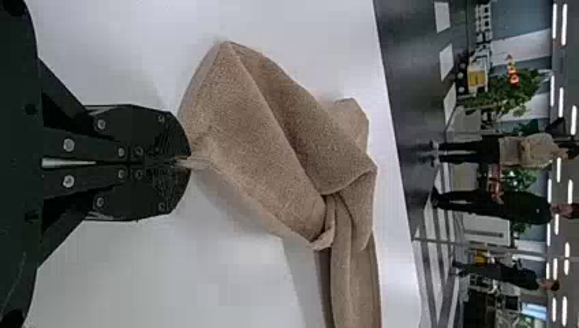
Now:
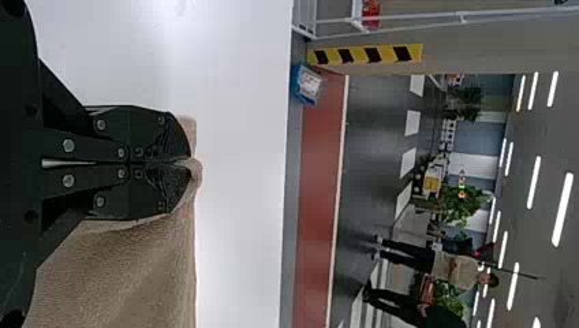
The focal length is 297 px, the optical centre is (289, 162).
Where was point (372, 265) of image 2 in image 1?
[433, 172]
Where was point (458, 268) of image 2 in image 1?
[527, 150]
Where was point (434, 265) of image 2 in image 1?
[501, 153]
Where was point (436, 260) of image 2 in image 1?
[501, 147]
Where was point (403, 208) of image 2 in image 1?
[451, 112]
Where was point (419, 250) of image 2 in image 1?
[481, 143]
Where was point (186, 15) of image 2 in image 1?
out of view
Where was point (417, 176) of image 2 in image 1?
[459, 76]
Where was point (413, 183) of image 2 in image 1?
[456, 84]
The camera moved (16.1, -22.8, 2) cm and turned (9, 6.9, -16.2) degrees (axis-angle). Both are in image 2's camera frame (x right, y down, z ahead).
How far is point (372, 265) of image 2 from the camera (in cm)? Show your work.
In image 1: (433, 172)
Lens distortion: small
Without the rotation = (433, 172) rotated by (-9, -6.9, 16.2) degrees = (380, 252)
Parallax in y = 252 - 265 = -13 px
Pixels from centre = 252 - 162 = 90 px
Depth = (focal length · move down - pixels from centre · move ahead) / parallax = (297 · (-22.8) - 90 · 2) / (-13) = (-6771.6 - 180) / (-13) = -6951.6 / (-13) = 534.7 cm
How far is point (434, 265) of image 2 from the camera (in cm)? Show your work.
In image 1: (501, 153)
Lens distortion: small
Without the rotation = (501, 153) rotated by (-9, -6.9, 16.2) degrees = (444, 250)
Parallax in y = 250 - 265 = -15 px
Pixels from centre = 250 - 162 = 88 px
Depth = (focal length · move down - pixels from centre · move ahead) / parallax = (297 · (-22.8) - 88 · 2) / (-15) = (-6771.6 - 176) / (-15) = -6947.6 / (-15) = 463.2 cm
